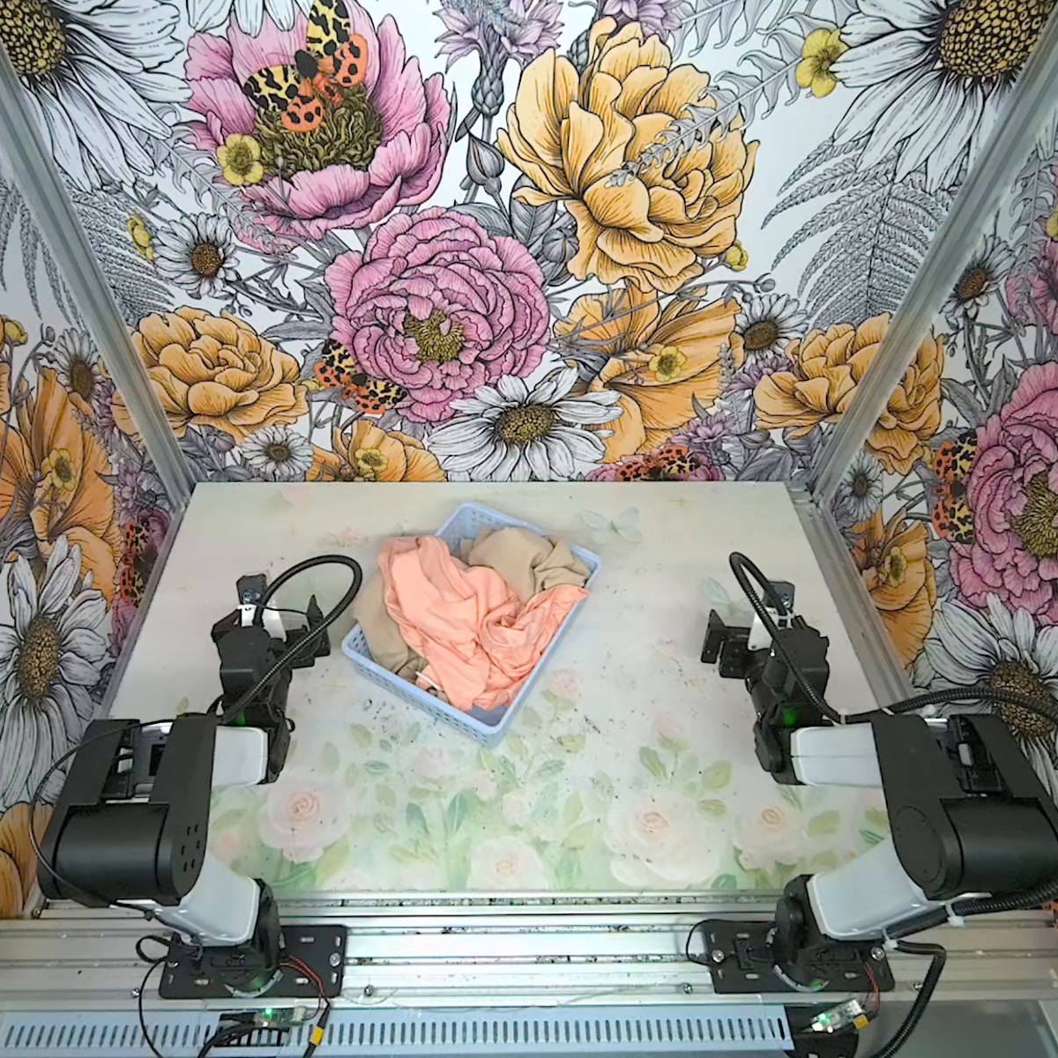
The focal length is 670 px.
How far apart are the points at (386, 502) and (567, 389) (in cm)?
38.7
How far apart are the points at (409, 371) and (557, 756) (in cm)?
63.2
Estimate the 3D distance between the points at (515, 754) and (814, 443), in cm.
79.4
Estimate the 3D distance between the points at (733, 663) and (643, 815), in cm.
22.9
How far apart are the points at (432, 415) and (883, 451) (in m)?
0.75
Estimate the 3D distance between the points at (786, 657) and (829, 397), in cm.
60.5
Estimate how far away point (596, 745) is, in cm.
91.5
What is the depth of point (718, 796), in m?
0.88
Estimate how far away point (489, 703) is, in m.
0.93
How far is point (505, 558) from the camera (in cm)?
97.4
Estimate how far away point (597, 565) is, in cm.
102.5
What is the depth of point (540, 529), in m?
1.07
